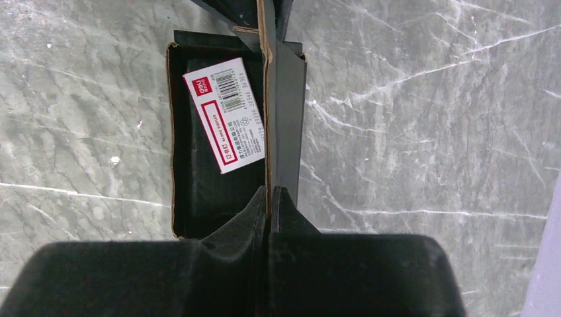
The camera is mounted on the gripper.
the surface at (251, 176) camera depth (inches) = 8.8
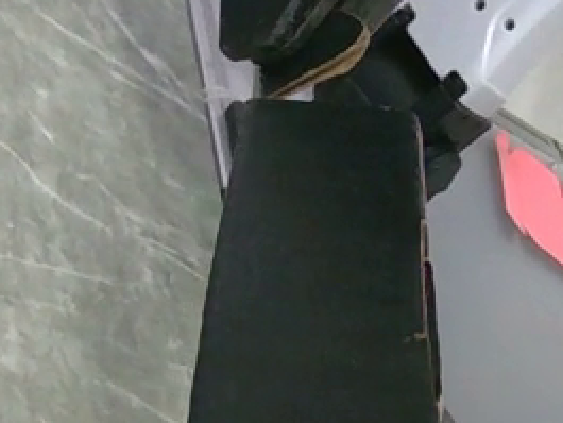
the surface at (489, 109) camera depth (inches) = 18.7
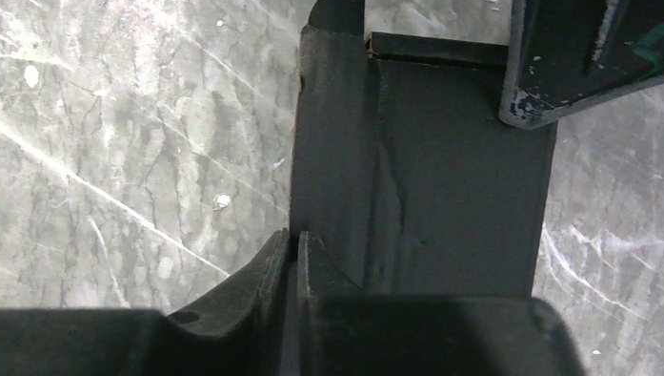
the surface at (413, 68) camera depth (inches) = 6.5
